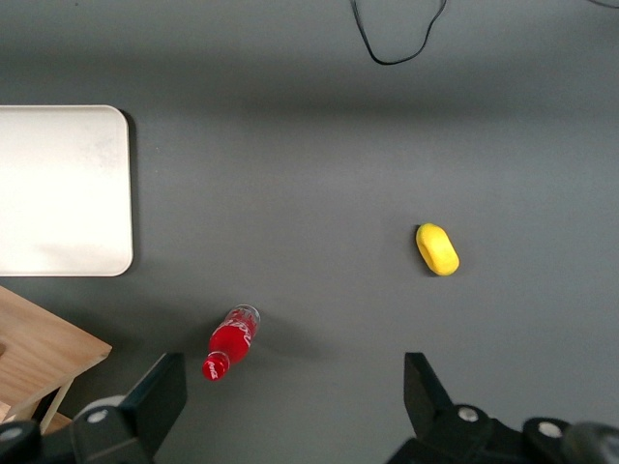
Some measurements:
Prompt: is the camera less than 110 centimeters away from the spot at pixel (224, 308)
Reply YES or NO.
Response: YES

Prompt: Looking at this photo, what's the depth of the spot at pixel (547, 322) in cm?
Response: 61.8 centimeters

Prompt: Along the optical axis, what's the offset from the spot at pixel (136, 393) to the spot at pixel (547, 372) in cm?
Response: 51.4 centimeters

Prompt: Please give distance of the spot at pixel (115, 180) from the spot at pixel (535, 213). Use cm.
Response: 68.1 centimeters

Prompt: Range to the spot at pixel (115, 180) in cm?
Response: 59.2 centimeters

Prompt: what's the gap in depth from the spot at pixel (132, 414) to the spot at pixel (535, 213)
Use cm.
Response: 49.9 centimeters

Prompt: I want to know how far the spot at pixel (132, 414) is from the spot at pixel (224, 308). Use cm.
Response: 51.9 centimeters

Prompt: Find the distance between the spot at pixel (547, 322) and the spot at pixel (547, 372). Use cm.
Response: 8.7 centimeters

